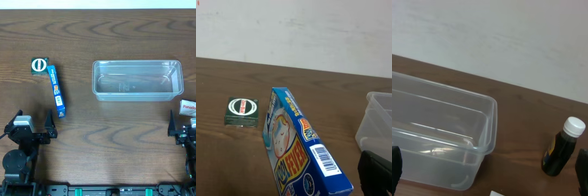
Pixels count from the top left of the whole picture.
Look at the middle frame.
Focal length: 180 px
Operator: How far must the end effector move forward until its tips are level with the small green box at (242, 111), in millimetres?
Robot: ~223 millimetres
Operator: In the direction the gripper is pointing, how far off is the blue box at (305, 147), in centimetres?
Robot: ~7.0 centimetres
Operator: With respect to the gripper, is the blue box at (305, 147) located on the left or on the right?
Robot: right
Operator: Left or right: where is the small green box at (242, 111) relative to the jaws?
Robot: left
